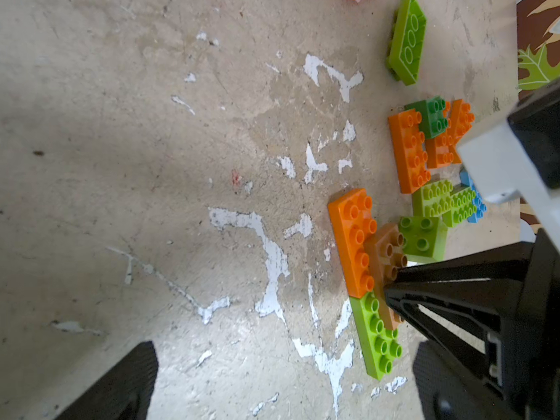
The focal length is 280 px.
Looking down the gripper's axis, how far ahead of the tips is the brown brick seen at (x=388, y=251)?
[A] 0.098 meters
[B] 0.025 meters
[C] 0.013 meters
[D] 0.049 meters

A

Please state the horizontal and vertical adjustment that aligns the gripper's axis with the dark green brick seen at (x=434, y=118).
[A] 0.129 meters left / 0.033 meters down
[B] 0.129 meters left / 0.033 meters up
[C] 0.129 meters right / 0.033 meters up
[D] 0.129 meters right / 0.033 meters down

C

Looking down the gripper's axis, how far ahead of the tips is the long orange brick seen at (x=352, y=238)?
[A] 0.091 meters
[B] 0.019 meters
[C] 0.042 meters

A

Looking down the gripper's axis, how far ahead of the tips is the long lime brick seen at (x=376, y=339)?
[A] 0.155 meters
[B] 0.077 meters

B

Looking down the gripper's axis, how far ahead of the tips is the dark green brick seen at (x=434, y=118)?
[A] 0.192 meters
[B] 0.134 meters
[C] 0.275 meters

A

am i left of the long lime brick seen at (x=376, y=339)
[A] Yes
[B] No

A

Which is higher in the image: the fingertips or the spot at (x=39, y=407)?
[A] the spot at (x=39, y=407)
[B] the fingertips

B

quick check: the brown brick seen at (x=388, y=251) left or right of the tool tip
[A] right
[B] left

A

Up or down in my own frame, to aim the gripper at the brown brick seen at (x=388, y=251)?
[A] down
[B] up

A

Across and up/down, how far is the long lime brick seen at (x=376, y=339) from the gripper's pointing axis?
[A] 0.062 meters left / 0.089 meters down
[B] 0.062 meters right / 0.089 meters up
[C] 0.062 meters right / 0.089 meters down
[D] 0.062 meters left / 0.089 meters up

C

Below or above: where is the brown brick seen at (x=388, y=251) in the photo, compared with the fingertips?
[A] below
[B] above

B

